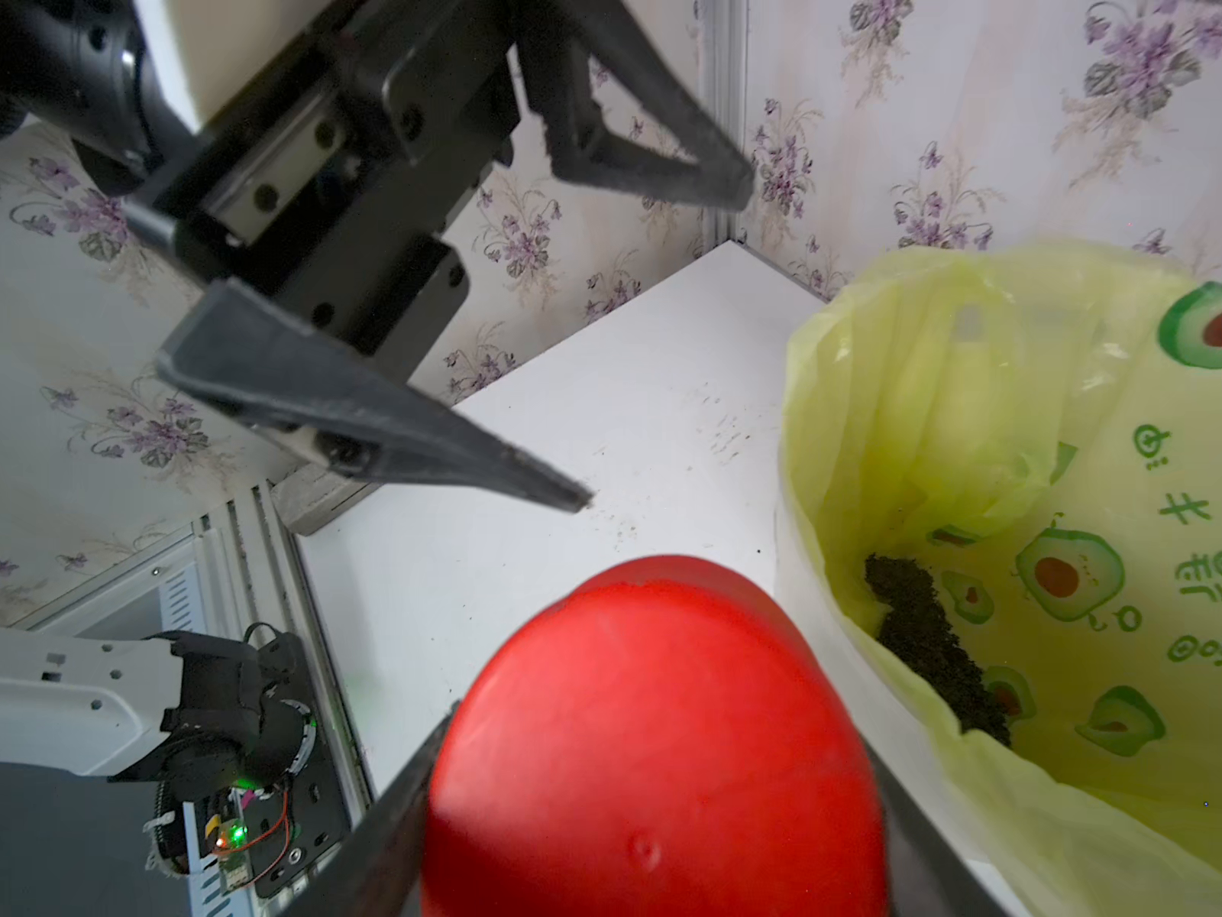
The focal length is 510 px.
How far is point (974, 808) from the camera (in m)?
0.15
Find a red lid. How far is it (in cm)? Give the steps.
Position in the image: (654, 772)
Endpoints: (447, 737), (858, 737)
Size in the image = 858 - 447 = 411 px
True size ≈ 6.2 cm
Depth = focal length · true size / size in the image = 510 · 6.2 / 411 = 7.7 cm
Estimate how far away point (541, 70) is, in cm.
13.6
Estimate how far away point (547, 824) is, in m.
0.07
